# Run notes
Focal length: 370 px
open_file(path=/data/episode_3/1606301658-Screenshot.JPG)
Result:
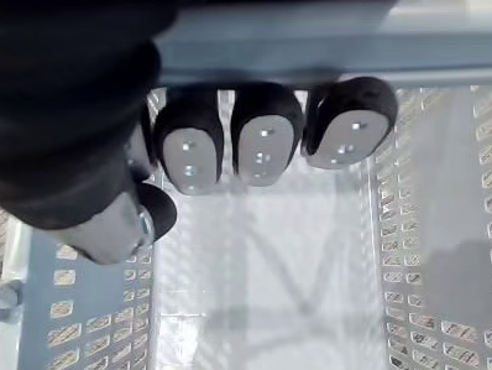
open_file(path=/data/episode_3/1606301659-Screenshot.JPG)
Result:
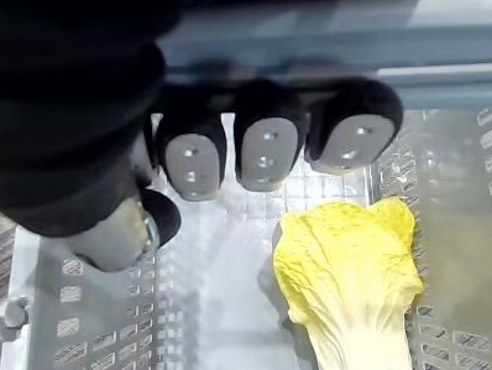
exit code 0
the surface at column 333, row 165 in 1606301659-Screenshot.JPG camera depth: 0.103 m
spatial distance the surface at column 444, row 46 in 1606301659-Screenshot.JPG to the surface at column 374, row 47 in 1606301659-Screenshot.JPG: 0.014 m
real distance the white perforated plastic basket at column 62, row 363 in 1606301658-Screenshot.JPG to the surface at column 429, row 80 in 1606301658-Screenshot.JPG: 0.191 m
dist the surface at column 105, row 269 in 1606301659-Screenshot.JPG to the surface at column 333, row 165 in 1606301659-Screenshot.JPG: 0.067 m
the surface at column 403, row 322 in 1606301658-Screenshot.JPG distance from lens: 0.304 m
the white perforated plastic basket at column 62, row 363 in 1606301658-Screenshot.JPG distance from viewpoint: 0.173 m
